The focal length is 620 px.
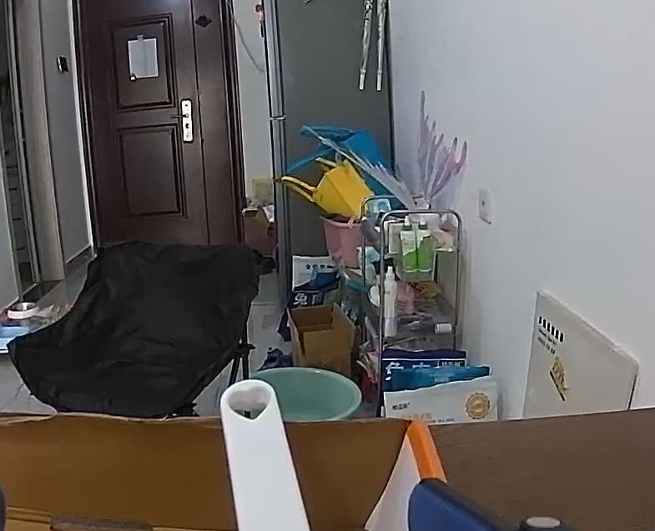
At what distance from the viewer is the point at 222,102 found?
170.17 inches

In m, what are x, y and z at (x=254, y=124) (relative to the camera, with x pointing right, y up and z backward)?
(-0.496, 1.015, -4.373)

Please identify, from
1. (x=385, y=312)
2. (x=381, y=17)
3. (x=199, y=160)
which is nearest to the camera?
(x=385, y=312)

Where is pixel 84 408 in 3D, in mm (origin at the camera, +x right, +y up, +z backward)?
(-519, -306, -1239)

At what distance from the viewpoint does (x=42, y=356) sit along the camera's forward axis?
1.333 m

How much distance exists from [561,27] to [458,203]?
0.824m

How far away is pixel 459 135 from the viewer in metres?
1.842

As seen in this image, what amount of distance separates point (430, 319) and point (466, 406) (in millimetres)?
442

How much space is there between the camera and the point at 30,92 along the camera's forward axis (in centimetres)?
348.2

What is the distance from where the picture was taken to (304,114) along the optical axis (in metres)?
2.760

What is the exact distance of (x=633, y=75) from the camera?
0.894 metres

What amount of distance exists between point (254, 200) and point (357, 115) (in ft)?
5.805

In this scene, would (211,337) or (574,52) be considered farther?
(211,337)

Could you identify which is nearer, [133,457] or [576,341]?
[133,457]

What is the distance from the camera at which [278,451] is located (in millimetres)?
240

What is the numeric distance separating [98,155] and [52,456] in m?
4.381

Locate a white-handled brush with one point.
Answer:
(265, 509)

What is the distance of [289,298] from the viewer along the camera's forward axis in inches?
102.57
